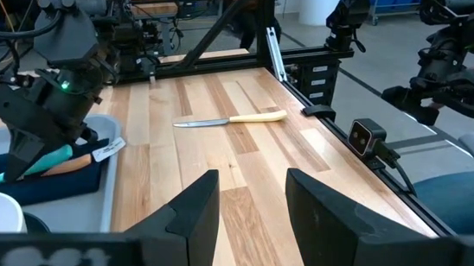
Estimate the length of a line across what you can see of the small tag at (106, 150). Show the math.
Physical size ≈ 5.0 cm
Edge pixels: (94, 157), (124, 141)
Apparent size = sqrt((124 - 94)^2 + (157 - 141)^2) = 34 px
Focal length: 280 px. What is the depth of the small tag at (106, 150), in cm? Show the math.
Distance from the camera = focal length * physical size / apparent size = 280 * 5.0 / 34 = 41.2 cm
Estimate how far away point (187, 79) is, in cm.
73.7
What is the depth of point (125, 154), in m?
0.468
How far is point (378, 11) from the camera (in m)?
4.592
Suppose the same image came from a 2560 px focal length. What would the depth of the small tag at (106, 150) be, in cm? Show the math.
Distance from the camera = focal length * physical size / apparent size = 2560 * 5.0 / 34 = 376.5 cm
